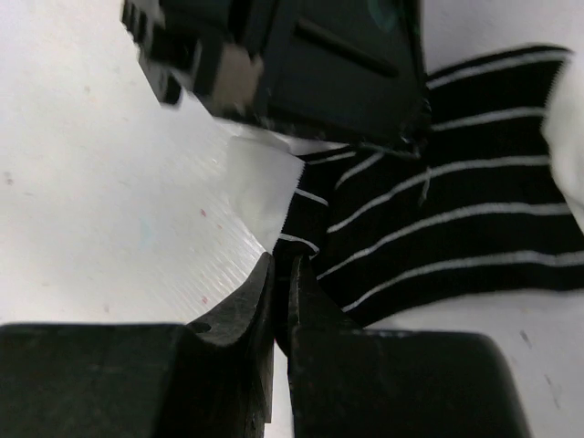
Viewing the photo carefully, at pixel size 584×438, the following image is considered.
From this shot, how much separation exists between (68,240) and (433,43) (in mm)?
216

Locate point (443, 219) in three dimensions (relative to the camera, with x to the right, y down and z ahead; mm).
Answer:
(53, 1, 132)

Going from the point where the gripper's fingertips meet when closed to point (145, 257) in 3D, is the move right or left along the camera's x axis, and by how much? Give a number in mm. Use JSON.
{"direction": "left", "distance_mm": 75}

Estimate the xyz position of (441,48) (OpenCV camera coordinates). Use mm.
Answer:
(55, -66, 139)

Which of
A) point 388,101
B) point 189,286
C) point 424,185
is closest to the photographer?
point 388,101

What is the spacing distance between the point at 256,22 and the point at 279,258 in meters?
0.09

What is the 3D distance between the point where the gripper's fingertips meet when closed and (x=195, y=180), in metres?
0.07

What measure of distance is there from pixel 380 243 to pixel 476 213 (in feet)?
0.12

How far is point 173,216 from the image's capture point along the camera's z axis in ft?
0.60

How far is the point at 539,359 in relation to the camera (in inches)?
4.99

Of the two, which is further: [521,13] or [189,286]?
[189,286]

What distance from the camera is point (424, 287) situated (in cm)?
13.4

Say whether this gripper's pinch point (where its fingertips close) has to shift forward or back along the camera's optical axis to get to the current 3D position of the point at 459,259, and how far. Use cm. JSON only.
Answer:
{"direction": "back", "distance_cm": 1.9}

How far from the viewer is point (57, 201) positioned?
0.693ft

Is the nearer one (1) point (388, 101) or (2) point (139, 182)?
(1) point (388, 101)

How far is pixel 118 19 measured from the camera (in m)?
0.20

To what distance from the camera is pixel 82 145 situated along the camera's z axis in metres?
0.20

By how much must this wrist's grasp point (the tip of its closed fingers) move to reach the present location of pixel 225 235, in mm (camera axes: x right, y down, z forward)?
(-30, -10, 22)

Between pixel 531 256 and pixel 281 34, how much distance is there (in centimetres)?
11.0

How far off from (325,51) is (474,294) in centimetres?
9.8

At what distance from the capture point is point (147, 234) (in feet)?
0.62

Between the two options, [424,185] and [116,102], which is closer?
[424,185]

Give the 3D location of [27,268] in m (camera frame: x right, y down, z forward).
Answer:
(-0.168, 0.032, 0.220)

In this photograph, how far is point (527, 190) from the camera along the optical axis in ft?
0.41

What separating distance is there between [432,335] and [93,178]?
0.704ft

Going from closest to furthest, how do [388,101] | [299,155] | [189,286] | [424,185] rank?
[388,101] < [424,185] < [299,155] < [189,286]

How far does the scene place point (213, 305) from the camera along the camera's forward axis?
173 millimetres
